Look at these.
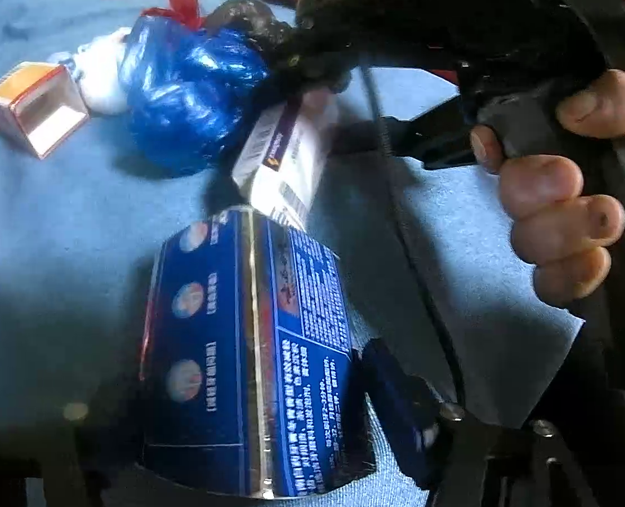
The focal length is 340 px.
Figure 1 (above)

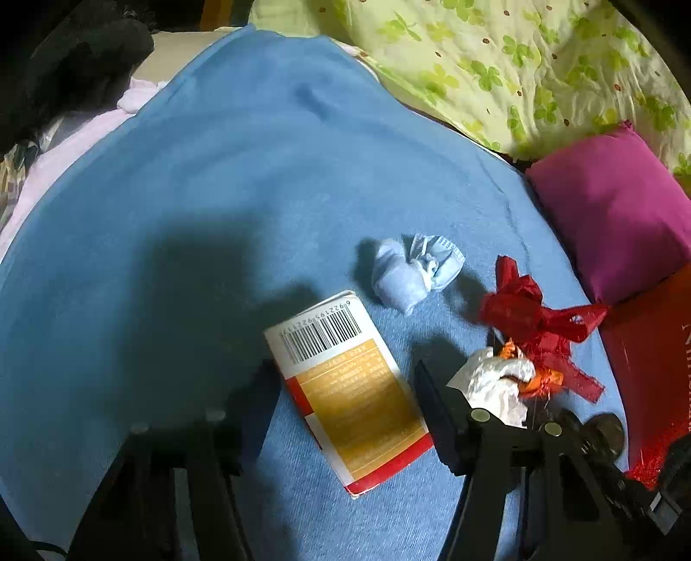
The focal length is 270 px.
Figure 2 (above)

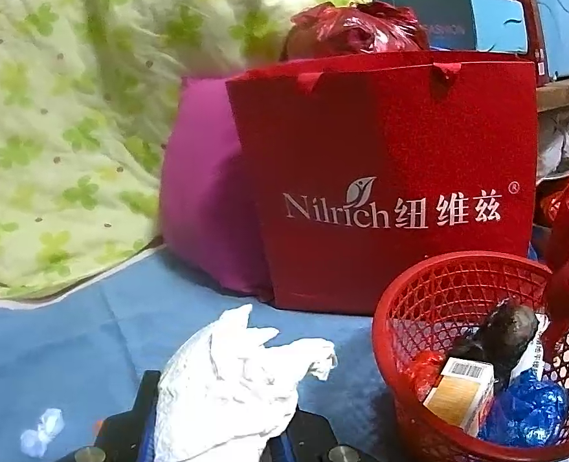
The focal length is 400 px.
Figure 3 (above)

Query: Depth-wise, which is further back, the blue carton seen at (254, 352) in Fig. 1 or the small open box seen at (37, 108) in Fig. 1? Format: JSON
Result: {"answer": "small open box"}
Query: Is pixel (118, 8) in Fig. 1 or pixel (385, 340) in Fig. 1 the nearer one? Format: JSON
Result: {"answer": "pixel (385, 340) in Fig. 1"}
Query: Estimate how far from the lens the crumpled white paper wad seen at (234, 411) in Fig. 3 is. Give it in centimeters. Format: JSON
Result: {"answer_cm": 9.1}
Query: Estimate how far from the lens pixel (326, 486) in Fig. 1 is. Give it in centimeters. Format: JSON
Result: {"answer_cm": 7.2}
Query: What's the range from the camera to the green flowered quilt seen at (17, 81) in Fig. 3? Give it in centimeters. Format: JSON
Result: {"answer_cm": 84.6}
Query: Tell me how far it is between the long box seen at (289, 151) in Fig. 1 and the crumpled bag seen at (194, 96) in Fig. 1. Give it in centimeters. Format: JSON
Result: {"answer_cm": 5.2}
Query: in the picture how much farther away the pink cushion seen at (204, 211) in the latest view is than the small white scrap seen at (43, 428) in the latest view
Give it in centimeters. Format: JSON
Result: {"answer_cm": 21.8}
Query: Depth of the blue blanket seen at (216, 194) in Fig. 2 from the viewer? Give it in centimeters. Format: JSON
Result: {"answer_cm": 17.6}
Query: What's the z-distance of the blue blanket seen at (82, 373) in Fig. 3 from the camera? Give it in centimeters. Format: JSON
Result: {"answer_cm": 50.9}
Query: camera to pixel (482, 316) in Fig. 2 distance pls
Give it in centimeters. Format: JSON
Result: {"answer_cm": 16.6}
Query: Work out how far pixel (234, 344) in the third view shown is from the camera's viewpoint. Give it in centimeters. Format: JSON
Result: {"answer_cm": 10.5}
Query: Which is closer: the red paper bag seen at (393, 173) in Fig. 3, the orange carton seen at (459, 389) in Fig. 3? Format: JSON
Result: {"answer": "orange carton"}
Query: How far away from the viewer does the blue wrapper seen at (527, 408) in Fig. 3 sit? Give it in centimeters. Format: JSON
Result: {"answer_cm": 27.3}
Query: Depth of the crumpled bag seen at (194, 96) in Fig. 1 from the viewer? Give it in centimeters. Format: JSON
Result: {"answer_cm": 14.0}
